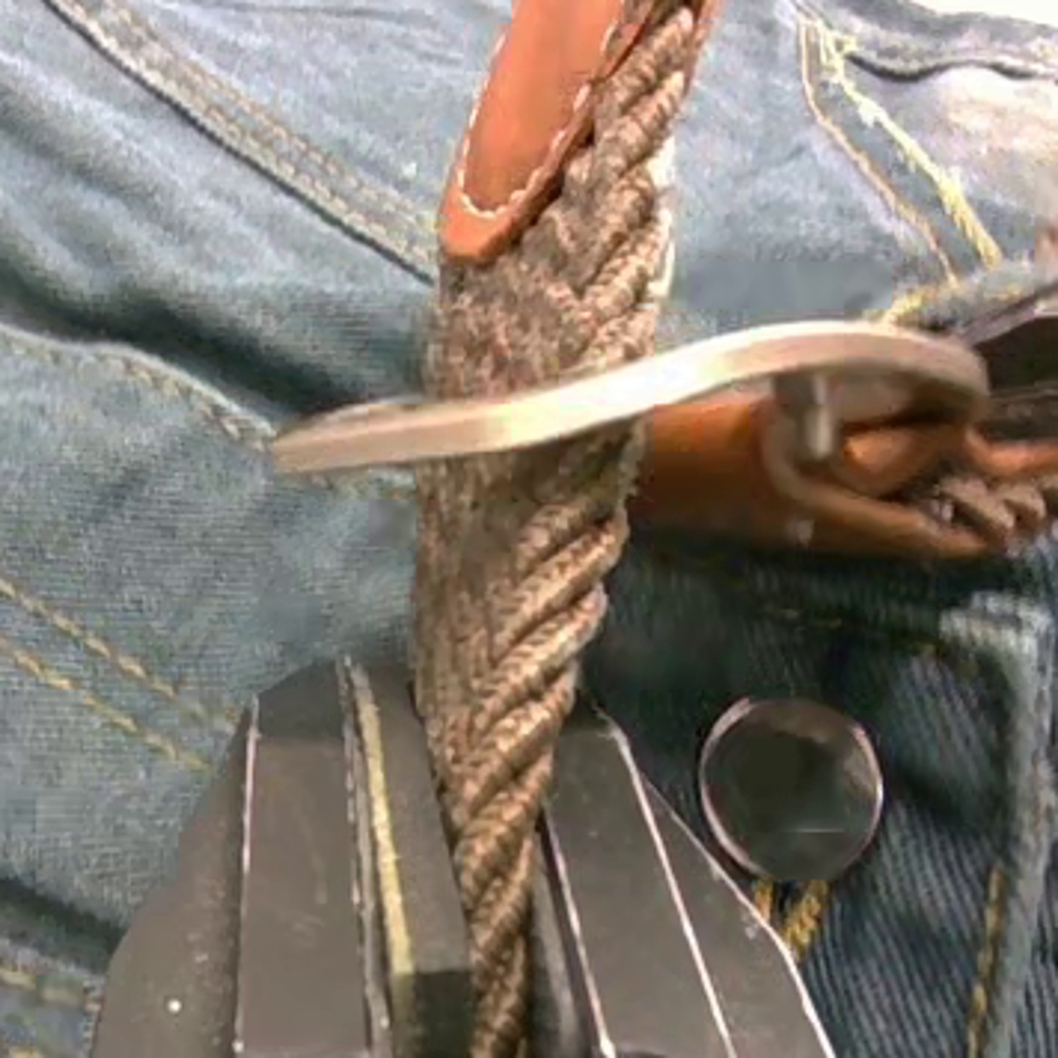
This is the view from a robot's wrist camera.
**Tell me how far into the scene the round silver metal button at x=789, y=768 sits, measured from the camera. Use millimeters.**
99 mm

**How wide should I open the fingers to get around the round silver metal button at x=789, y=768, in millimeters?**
15 mm

